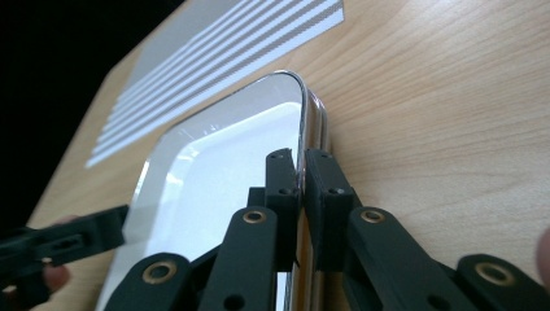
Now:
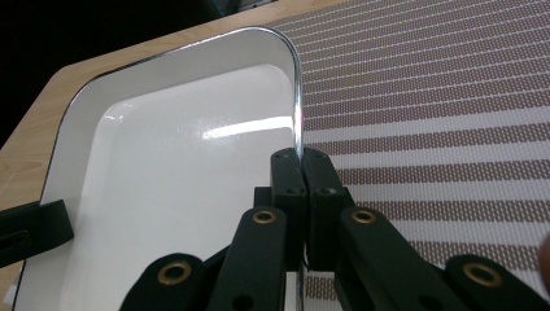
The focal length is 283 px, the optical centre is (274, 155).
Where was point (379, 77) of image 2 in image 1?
out of view
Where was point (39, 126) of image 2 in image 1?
[101, 100]
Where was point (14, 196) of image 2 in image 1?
[90, 132]
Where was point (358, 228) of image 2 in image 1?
on the gripper
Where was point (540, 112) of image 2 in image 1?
out of view
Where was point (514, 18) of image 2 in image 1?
out of view
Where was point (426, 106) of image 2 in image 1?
out of view
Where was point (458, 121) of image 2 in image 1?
out of view
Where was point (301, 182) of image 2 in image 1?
on the gripper
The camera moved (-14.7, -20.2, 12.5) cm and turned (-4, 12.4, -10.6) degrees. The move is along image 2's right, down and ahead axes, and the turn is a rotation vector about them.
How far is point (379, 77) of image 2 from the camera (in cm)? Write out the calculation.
Same point in image 1: out of view, so can't triangulate
Depth: about 21.2 cm
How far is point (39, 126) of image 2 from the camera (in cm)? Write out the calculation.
Same point in image 1: (101, 100)
Lens distortion: small
Without the rotation = (101, 100) rotated by (4, -12.4, 10.6) degrees = (16, 23)
Disparity in y = 23 - 126 = -103 px
Pixels from centre = 23 - 155 = -132 px
Depth = (focal length * move down - pixels from centre * move ahead) / disparity = (283 * (-20.2) - (-132) * 12.5) / (-103) = (-5716.6 - (-1650)) / (-103) = -4066.6 / (-103) = 39.5 cm
